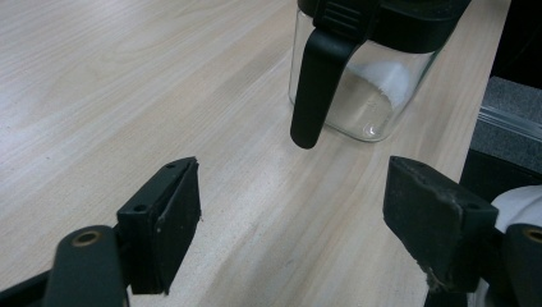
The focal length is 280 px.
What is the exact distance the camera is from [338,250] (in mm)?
135

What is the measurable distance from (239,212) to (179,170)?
2.71 inches

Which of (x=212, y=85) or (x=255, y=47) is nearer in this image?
(x=212, y=85)

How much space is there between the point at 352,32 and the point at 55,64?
221 millimetres

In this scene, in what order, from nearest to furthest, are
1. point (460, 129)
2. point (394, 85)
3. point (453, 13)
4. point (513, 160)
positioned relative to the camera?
1. point (453, 13)
2. point (394, 85)
3. point (460, 129)
4. point (513, 160)

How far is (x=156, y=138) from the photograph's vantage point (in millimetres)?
172

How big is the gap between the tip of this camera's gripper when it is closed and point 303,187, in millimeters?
44

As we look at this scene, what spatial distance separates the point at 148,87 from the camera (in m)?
0.20

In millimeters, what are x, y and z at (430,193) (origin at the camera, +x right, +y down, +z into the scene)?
(44, 11, 76)

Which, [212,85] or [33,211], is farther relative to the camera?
[212,85]

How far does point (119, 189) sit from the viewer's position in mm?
150

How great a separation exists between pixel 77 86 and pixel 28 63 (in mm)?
52

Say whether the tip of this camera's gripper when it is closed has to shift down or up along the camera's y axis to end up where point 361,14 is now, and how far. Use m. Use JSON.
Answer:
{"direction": "up", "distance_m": 0.060}

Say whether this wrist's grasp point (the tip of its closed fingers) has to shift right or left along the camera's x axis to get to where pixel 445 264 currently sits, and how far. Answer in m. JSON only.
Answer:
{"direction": "right", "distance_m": 0.035}

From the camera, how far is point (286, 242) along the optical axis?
137mm

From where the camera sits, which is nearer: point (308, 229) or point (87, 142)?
point (308, 229)

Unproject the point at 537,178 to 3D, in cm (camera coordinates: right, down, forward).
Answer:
(31.3, 2.9, 32.4)

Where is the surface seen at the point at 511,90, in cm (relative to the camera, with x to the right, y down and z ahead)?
(89.8, -23.7, 102.7)

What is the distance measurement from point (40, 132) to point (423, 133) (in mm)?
244

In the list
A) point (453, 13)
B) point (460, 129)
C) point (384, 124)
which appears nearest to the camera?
point (453, 13)

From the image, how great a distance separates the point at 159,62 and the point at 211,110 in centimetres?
7.0

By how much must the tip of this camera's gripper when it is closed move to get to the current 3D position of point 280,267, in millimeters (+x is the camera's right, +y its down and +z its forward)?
(-5, 46, 16)

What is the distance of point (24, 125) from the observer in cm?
17.3

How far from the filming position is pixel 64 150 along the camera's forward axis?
163mm

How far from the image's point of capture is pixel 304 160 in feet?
0.55

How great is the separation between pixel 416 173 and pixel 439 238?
2.0 cm

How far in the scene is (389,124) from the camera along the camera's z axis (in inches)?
6.41
